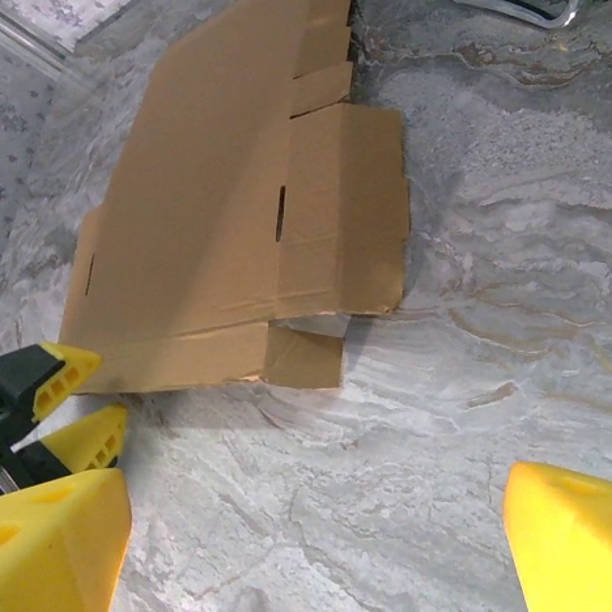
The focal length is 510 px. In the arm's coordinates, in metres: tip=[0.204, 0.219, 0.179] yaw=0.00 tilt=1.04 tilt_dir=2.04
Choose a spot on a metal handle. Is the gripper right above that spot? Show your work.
Metal handle: pixel (517, 4)
Where the gripper would land: (559, 511)
Gap right in the picture ≈ 0.038 m (as if seen from straight overhead; perspective puts the point's pixel left of the landing spot)
Gap up in the picture ≈ 0.264 m
Picture right, in the arm's axes = (cos(yaw), sin(yaw)) = (cos(0.00), sin(0.00)) = (1.000, 0.000)
Picture up, in the arm's axes = (-sin(yaw), cos(yaw)) = (0.000, 1.000)
Move = gap right × picture right + gap up × picture up = 0.038 × (1.000, 0.000) + 0.264 × (0.000, 1.000) = (0.038, 0.264) m
Target = tip + move = (0.204, 0.219) + (0.038, 0.264) = (0.242, 0.483) m
Distance to move = √(0.038² + 0.264²) = 0.267 m
Lined up (within 0.02 m)? 0.267 ≥ 0.02, so no
